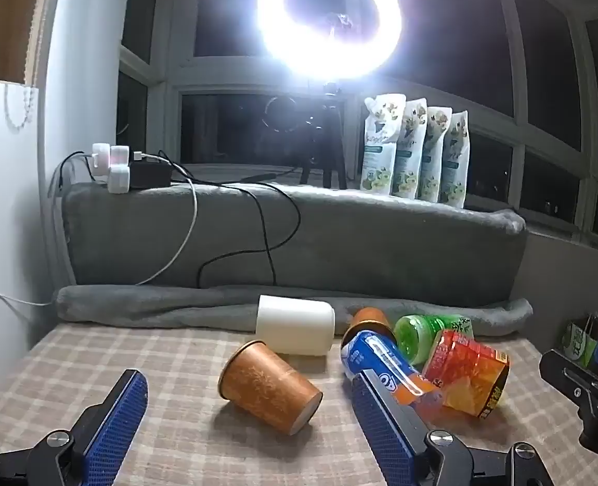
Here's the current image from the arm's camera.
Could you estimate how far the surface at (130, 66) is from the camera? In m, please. 0.741 m
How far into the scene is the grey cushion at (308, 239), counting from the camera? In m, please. 0.475 m
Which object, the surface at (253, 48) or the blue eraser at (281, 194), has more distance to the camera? I don't see a blue eraser.
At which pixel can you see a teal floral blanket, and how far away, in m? I'd need a view that shows the teal floral blanket, and this one doesn't.
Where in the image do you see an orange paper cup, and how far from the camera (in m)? (268, 392), 0.262 m
